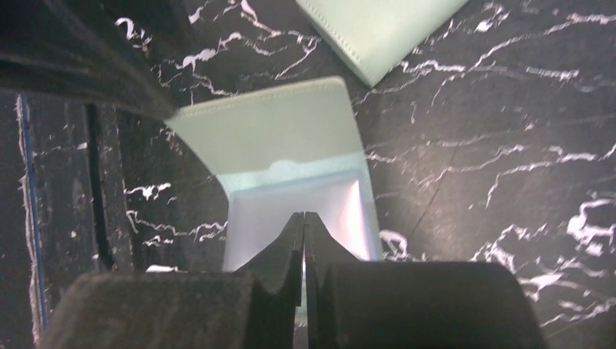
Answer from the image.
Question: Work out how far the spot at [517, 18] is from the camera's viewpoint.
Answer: Roughly 19.2 cm

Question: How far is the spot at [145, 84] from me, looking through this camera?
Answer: Roughly 14.1 cm

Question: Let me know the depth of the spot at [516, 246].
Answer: Roughly 19.0 cm

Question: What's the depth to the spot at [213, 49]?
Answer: Roughly 24.0 cm

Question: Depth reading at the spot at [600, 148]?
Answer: Roughly 18.1 cm

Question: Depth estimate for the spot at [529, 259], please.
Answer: Roughly 18.8 cm

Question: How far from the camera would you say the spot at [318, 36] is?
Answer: Roughly 22.1 cm

